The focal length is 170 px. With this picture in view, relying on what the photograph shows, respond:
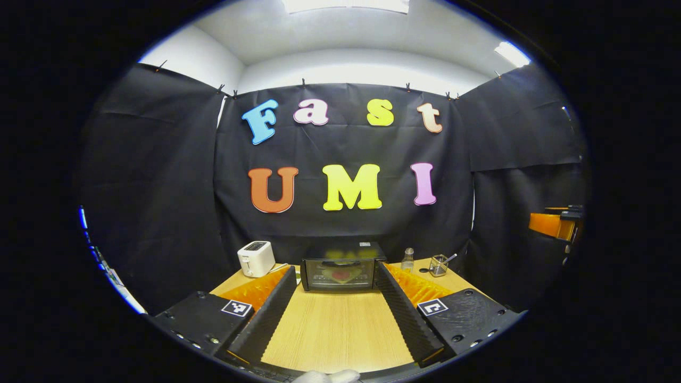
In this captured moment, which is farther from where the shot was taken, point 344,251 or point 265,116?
point 265,116

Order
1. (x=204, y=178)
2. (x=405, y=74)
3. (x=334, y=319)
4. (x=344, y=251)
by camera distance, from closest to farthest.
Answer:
(x=334, y=319), (x=344, y=251), (x=204, y=178), (x=405, y=74)

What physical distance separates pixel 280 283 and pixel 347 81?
137.3cm

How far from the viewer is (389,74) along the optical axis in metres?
1.013

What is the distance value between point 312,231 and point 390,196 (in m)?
0.503

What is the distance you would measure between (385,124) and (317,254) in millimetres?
959

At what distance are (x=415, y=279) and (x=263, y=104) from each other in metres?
1.293

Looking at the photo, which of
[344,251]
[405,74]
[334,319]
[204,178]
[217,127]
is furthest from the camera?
[405,74]

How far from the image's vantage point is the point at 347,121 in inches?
39.05

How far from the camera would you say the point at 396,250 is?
928mm

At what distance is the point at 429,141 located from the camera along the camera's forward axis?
96.6cm

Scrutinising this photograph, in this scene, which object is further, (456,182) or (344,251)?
(456,182)

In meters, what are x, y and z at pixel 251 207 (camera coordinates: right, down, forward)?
(-0.504, 0.082, 0.882)

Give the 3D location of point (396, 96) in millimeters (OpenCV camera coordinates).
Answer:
(415, -813, 998)

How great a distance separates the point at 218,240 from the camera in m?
0.780

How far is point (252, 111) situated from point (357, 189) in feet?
3.062

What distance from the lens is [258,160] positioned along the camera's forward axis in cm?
92.6

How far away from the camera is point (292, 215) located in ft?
2.975

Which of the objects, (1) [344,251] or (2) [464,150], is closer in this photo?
(1) [344,251]

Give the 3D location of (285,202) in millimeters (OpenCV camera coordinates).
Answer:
(-297, 53, 914)

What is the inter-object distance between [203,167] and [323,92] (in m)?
0.949

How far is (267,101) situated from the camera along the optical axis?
95.1 centimetres

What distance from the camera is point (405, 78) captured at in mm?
1013
